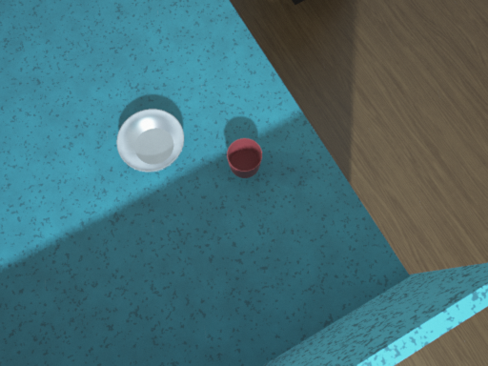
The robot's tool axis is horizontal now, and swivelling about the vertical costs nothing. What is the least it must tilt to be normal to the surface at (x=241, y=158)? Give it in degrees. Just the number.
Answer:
90
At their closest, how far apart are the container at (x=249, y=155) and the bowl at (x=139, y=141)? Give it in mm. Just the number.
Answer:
99
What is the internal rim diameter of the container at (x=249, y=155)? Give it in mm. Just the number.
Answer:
70
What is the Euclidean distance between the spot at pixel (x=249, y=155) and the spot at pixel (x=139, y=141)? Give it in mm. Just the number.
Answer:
248
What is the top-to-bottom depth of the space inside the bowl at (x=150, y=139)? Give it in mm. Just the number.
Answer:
37
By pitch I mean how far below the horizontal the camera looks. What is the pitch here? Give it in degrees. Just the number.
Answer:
74
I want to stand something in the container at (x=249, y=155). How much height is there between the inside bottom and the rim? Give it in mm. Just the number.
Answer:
56
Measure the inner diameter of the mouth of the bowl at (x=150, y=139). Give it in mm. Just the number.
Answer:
140
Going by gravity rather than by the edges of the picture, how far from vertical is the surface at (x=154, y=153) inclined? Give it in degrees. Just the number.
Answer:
90
